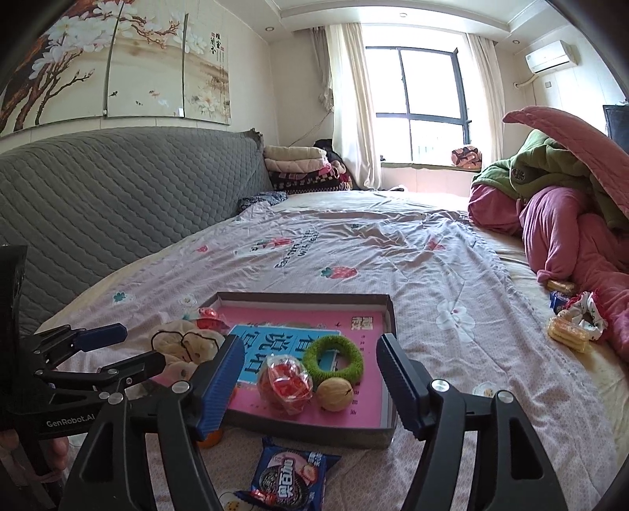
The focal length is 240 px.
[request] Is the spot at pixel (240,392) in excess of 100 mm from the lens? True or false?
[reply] true
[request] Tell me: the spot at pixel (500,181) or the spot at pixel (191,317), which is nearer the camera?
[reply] The spot at pixel (191,317) sits closer.
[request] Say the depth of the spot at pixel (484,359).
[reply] I'd say 233 mm.
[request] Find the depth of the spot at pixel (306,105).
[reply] Somewhere near 2345 mm.
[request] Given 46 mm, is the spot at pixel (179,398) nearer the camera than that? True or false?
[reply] false
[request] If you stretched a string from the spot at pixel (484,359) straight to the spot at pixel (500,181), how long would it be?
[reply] Looks like 790 mm.
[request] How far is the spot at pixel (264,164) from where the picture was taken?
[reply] It's roughly 1834 mm from the lens.
